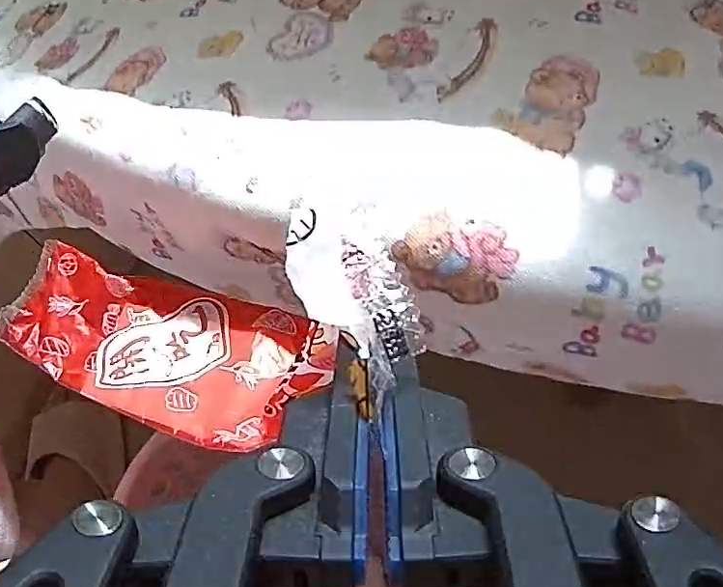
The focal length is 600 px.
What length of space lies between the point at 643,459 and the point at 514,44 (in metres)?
0.452

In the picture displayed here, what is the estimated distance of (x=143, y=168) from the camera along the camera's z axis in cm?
19.6

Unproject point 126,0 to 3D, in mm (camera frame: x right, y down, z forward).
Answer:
(-118, -140, 249)

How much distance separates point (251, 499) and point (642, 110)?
0.526 feet

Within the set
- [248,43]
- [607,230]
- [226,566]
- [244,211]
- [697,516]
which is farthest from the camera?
[697,516]

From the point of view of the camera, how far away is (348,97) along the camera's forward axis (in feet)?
0.624

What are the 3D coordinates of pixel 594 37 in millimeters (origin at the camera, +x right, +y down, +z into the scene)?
(83, -88, 183)

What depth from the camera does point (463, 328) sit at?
174 millimetres

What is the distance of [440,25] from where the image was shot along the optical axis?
19.9 centimetres

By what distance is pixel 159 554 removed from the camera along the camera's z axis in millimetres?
71

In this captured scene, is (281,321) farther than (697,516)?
No

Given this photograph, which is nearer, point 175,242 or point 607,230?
point 607,230

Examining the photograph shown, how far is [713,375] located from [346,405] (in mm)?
110

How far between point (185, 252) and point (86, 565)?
0.172 metres

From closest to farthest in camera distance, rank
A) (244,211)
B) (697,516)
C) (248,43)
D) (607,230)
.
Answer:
(607,230) < (244,211) < (248,43) < (697,516)

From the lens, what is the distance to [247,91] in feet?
0.657

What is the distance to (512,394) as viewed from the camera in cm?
55.7

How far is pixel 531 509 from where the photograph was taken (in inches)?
2.91

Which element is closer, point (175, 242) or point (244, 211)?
point (244, 211)

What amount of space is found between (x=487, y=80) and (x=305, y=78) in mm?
64

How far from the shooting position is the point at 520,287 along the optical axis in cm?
15.4

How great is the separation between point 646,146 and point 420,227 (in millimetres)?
74

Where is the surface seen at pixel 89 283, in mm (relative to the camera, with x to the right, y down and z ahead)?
(-105, -1, 213)
